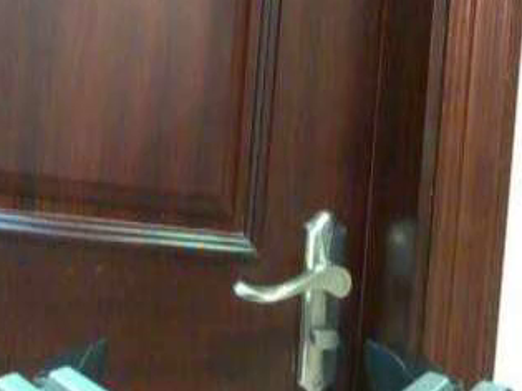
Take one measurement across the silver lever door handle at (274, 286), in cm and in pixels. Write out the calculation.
Real size ≈ 11.0 cm
Edge pixels: (234, 290), (349, 280)
Size in pixels = √((349 - 234)² + (290 - 280)²) = 115 px
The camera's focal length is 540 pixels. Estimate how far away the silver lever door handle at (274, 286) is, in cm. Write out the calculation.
Distance from the camera = focal length · real size / size in pixels = 540 · 11.0 / 115 = 51.7 cm
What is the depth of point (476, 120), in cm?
46.2
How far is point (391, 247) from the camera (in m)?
0.506
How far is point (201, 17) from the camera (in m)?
0.537
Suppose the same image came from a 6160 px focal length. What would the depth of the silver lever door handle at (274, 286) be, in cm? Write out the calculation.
Distance from the camera = focal length · real size / size in pixels = 6160 · 11.0 / 115 = 589.2 cm
